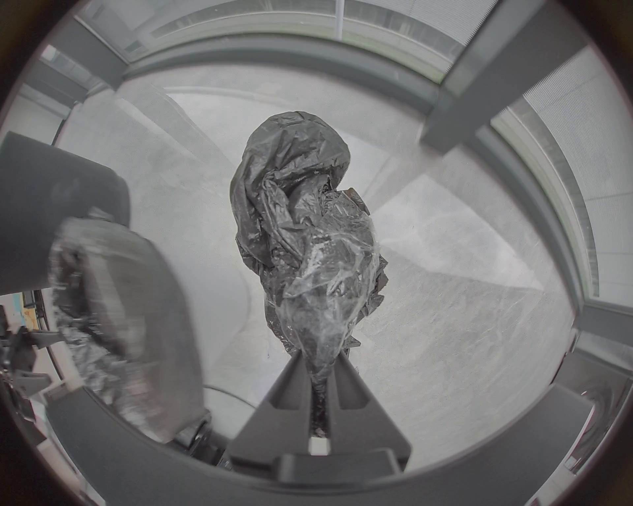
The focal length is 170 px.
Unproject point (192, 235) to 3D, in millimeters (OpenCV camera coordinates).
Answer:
(-252, -37, 301)

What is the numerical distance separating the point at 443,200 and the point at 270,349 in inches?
18.00

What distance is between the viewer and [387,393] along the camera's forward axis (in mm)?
300

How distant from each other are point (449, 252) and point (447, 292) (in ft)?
0.268

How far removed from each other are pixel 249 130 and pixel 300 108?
114 mm

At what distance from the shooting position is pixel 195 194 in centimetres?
29.8

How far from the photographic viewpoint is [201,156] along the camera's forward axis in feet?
0.969

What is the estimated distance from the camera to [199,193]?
29.8 centimetres

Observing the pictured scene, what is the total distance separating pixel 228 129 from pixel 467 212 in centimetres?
54.4

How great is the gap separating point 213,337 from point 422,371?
1.524 feet

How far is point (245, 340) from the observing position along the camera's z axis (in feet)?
0.995

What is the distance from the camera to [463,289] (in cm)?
29.1

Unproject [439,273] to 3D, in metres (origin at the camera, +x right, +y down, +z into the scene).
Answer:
(0.244, 0.039, 0.291)

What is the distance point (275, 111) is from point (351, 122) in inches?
6.36

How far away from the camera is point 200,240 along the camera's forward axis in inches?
11.84

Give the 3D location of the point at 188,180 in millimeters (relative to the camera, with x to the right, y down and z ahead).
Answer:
(-275, -157, 297)

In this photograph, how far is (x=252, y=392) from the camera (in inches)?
12.03

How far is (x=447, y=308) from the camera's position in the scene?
11.51 inches
